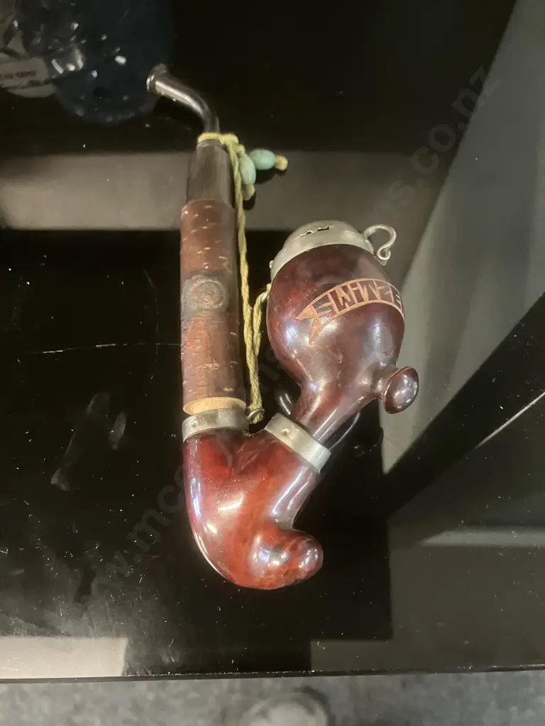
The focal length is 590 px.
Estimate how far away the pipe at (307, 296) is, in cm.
23.2
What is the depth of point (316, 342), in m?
0.207
